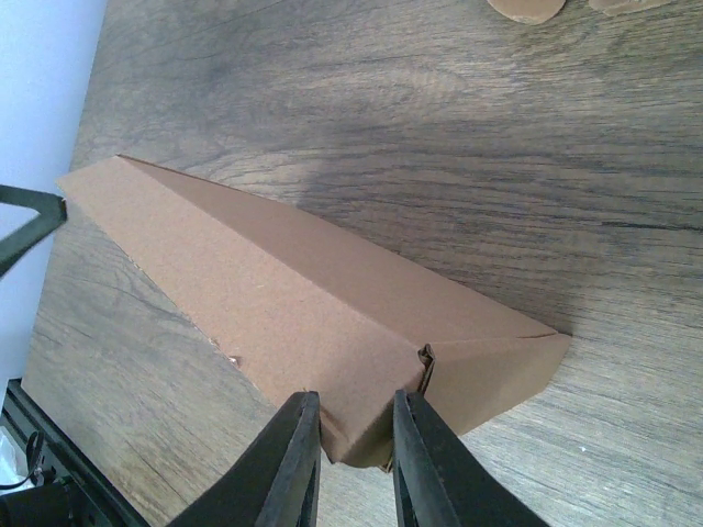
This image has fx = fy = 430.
**what depth is the point at (x=580, y=203) at
A. 20.2cm
B. 33.0cm
C. 53.7cm**
A.

**what is distance between the point at (x=401, y=331) and the point at (x=374, y=156)
A. 19.8cm
B. 30.2cm
C. 13.0cm**
A.

**I'd like to know the distance between the point at (x=659, y=334) and the point at (x=307, y=303).
A. 4.8cm
B. 15.5cm
C. 8.6cm**
B.

**Next, the distance between the point at (x=580, y=203) and the point at (x=271, y=56).
A. 14.9cm
B. 28.3cm**
B.

**Give me the range from the camera to the point at (x=659, y=334).
A. 34.8cm
B. 68.3cm
C. 17.7cm**
C.

